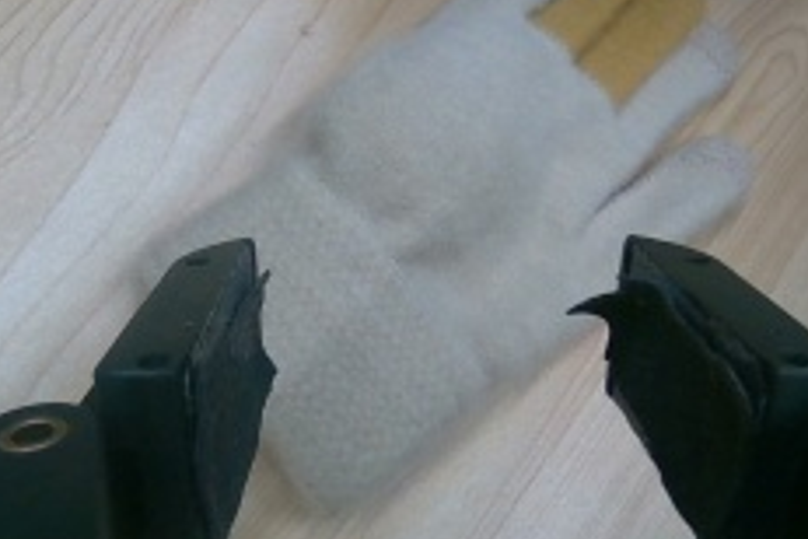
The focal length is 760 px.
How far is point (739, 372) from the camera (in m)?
0.08
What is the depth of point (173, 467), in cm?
7.8
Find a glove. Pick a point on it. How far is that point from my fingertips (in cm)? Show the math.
Where the fingertips would meet: pixel (456, 325), depth ≈ 11.2 cm
Glove: pixel (445, 197), depth ≈ 19.2 cm
Forward = object depth - fingertip depth = 19.2 - 11.2 = 8.0 cm
Right of the fingertips ≈ 0.5 cm
Down from the fingertips ≈ -3.1 cm
Straight-line distance = √(forward² + right² + down²) = √(8.0² + 0.5² + (-3.1)²) = 8.6 cm
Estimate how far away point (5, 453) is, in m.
0.07
